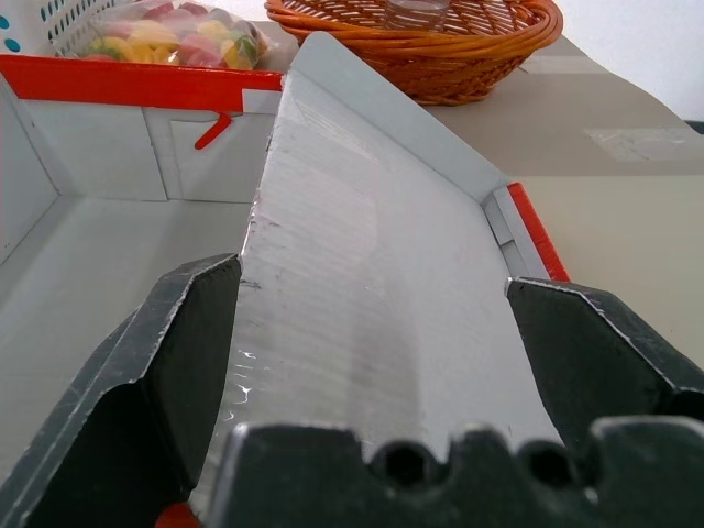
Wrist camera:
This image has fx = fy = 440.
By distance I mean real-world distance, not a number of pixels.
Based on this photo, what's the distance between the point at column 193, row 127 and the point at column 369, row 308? That's roughly 6.1 inches.
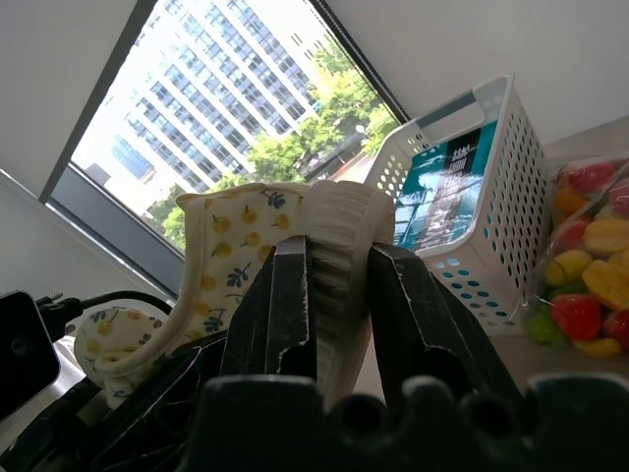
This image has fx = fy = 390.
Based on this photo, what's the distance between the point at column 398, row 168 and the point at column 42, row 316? That's roughly 17.9 inches.
